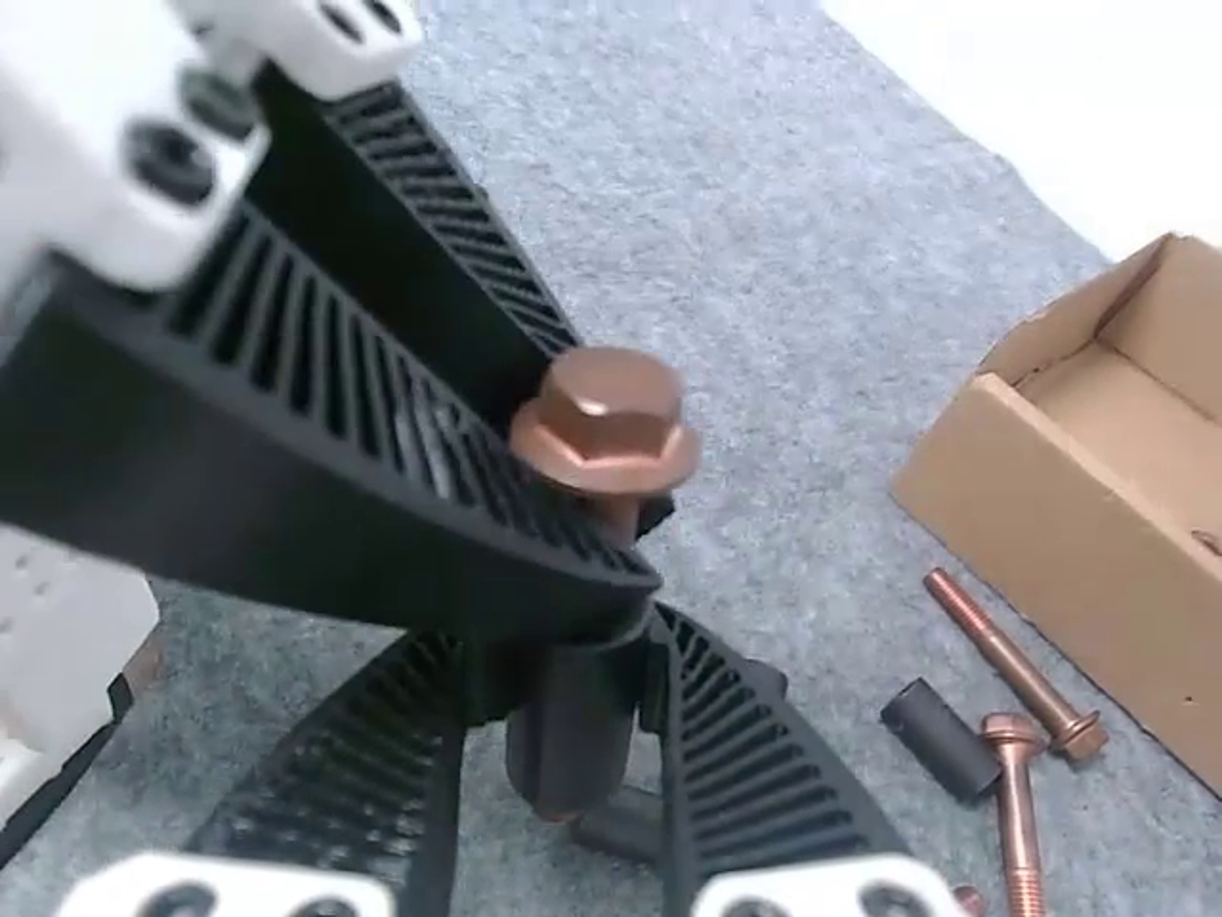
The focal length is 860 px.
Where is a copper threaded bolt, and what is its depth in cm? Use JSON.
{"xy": [604, 434], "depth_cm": 9.4}
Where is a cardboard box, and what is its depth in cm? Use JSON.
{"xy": [1066, 472], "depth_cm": 27.5}
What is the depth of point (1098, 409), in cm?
39.3
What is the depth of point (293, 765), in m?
0.09
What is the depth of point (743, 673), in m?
0.11
